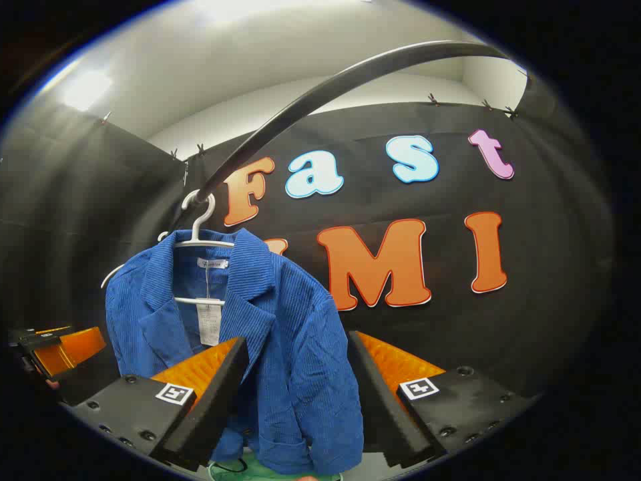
Along the viewing direction, how far away is pixel (344, 210)? (Unit: cm)
Approximately 70.7 cm
Along the viewing direction, how far away is pixel (187, 304)? (Unit: cm)
Approximately 26.7 cm
Along the viewing direction, how far away is pixel (352, 225)? (Unit: cm)
Approximately 68.7 cm
